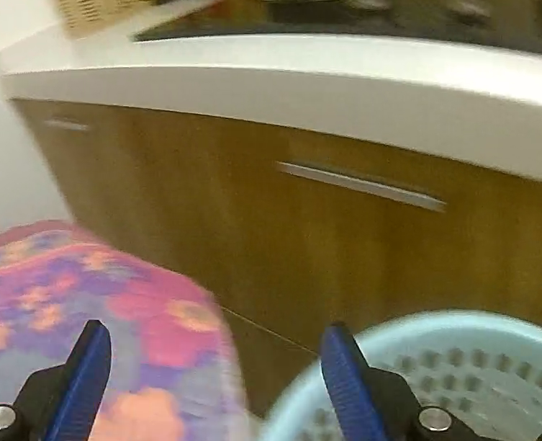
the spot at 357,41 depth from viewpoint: 344 mm
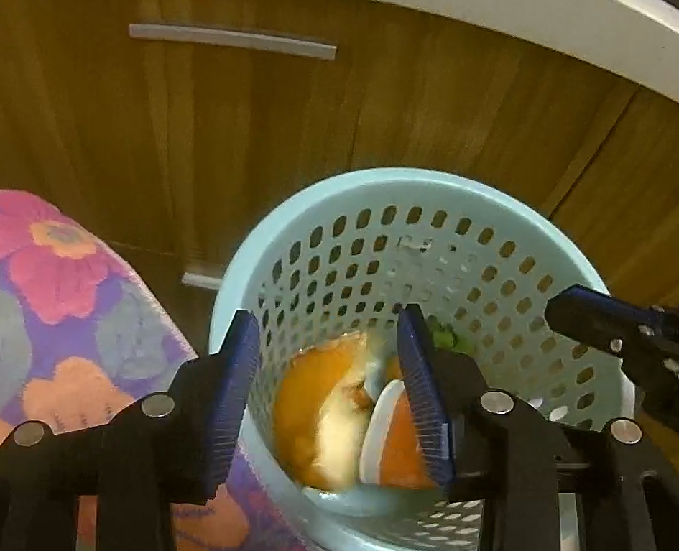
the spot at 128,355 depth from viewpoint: 155 mm
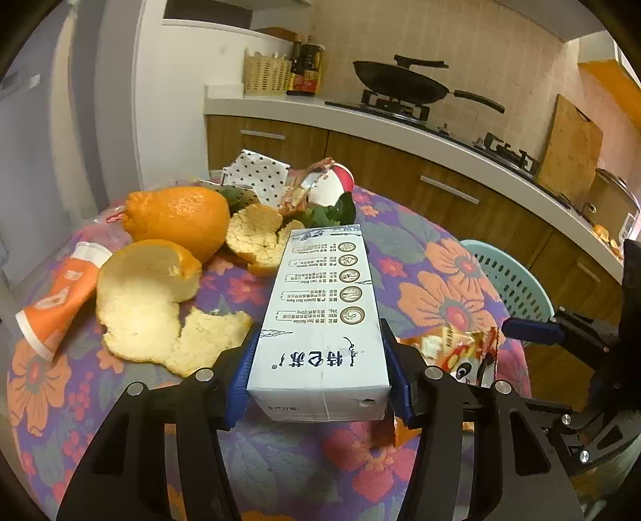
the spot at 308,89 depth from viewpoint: 832 mm
